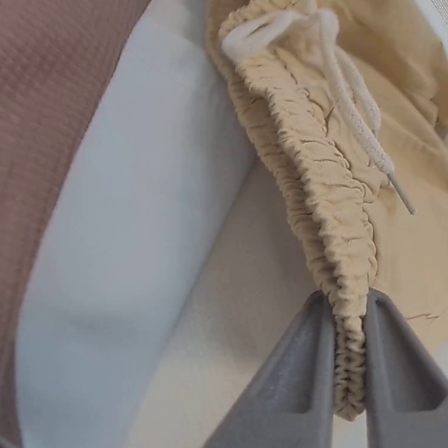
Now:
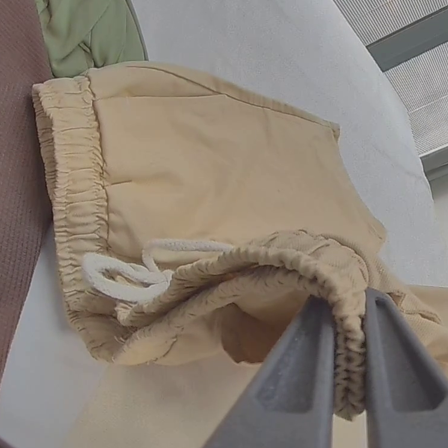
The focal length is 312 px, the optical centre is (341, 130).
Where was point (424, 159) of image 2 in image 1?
out of view
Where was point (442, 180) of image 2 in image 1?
out of view
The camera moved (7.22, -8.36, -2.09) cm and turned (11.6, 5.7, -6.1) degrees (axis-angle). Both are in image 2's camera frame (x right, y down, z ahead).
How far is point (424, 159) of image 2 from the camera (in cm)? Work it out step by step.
In image 1: out of view, so can't triangulate
Estimated depth ~ 215.2 cm
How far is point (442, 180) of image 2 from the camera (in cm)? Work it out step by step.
In image 1: out of view, so can't triangulate
Estimated depth ~ 221.9 cm
